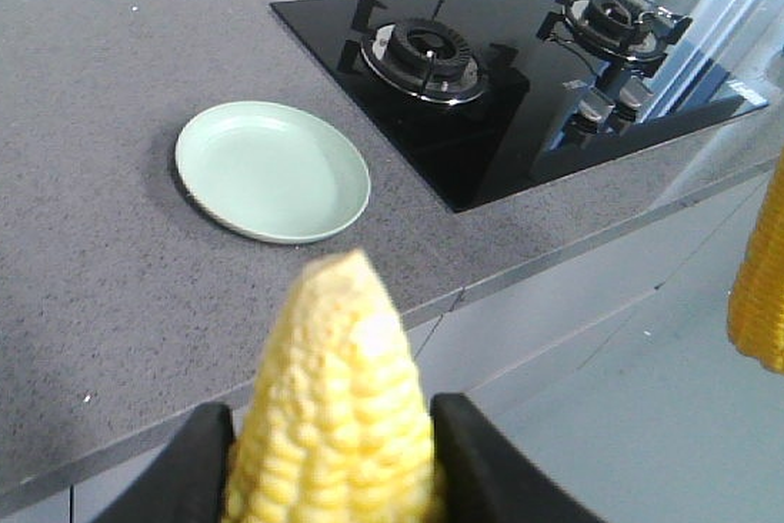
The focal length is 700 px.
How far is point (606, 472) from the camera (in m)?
1.635
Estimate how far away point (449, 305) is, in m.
0.715
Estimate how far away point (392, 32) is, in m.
0.912
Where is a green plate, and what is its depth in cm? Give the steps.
Position in the image: (264, 166)
Edge pixels: (177, 141), (365, 203)
Apparent span = √((365 - 177)² + (203 - 141)²) = 198 px
Real span ≈ 19.5 cm
Distance = focal length · real span / apparent span = 700 · 19.5 / 198 = 68.9 cm
